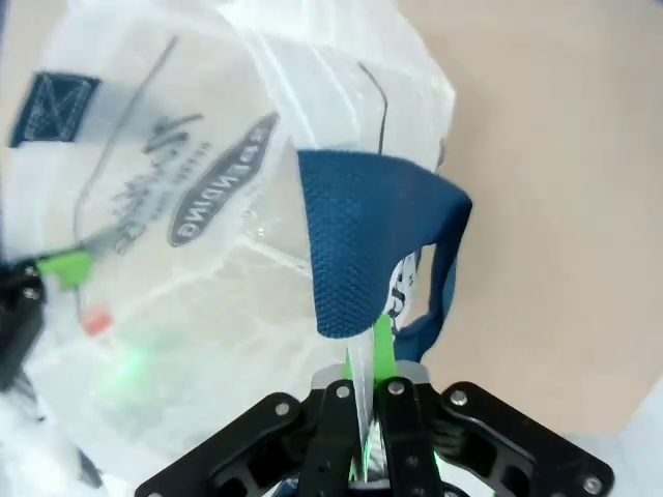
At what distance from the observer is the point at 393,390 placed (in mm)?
108

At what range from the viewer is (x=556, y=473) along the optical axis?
0.224 ft

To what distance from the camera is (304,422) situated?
103 mm

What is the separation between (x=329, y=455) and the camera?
84mm

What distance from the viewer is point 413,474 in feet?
0.24

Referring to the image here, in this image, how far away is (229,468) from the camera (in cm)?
8.4

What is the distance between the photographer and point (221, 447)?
0.09 meters

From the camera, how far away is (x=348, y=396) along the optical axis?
10.7cm
